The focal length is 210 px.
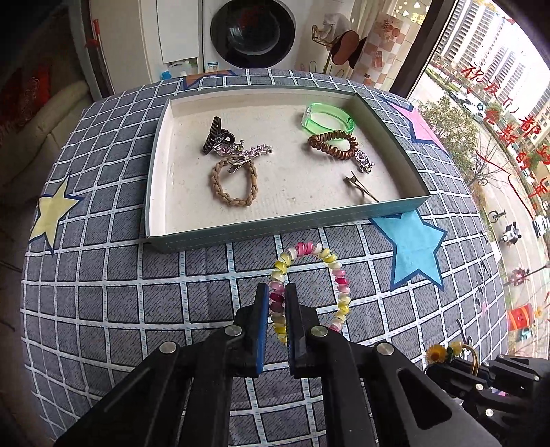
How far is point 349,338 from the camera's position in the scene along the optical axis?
154mm

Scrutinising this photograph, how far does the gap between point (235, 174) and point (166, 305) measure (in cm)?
13.6

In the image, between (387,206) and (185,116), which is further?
(185,116)

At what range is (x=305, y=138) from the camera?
23.6 centimetres

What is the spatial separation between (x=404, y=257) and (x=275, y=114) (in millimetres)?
235

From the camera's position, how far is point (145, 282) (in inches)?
5.93

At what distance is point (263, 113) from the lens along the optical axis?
249mm

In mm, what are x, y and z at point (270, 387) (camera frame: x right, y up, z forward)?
(-6, -116, 132)

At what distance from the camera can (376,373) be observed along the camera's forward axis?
0.056 metres

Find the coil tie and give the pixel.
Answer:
[310, 290]

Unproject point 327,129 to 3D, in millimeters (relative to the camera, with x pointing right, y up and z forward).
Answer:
(63, 135, 242)

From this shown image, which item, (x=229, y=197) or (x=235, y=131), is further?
(x=235, y=131)

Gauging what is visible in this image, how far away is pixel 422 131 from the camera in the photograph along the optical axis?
0.317m

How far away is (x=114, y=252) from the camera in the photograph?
6.11 inches

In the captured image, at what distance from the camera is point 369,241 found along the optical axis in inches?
7.64

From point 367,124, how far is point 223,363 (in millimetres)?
311

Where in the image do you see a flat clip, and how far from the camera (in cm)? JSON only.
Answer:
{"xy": [361, 187], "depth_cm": 21.3}

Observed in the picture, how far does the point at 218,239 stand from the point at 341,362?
0.126 meters

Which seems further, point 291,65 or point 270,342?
point 291,65
